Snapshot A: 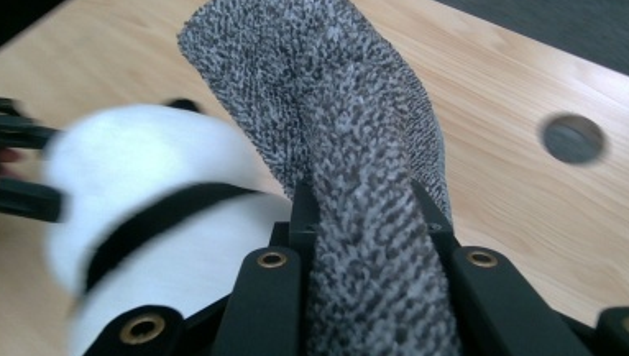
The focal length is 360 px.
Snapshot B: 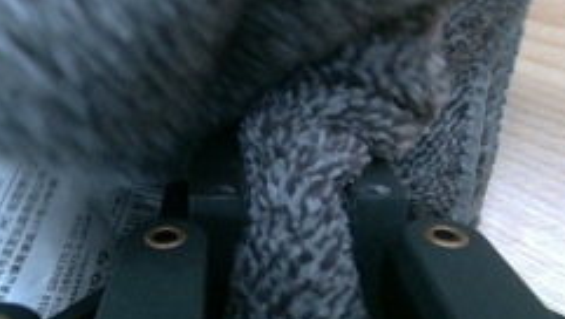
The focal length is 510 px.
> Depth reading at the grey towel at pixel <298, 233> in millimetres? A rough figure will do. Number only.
73
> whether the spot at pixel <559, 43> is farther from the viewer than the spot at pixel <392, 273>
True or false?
true
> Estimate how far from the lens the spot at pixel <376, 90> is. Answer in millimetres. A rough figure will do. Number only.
84
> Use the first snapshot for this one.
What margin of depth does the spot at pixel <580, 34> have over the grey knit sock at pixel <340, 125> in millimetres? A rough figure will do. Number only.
1015
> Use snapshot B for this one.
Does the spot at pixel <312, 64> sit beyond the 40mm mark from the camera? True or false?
true
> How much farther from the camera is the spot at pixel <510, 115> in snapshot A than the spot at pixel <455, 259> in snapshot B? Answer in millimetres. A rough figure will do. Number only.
226
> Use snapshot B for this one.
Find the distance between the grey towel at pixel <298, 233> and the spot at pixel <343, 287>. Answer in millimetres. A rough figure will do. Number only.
9
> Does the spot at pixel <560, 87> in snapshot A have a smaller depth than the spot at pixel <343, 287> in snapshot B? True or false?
false
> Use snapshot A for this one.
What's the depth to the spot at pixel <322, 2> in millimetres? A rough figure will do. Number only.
99
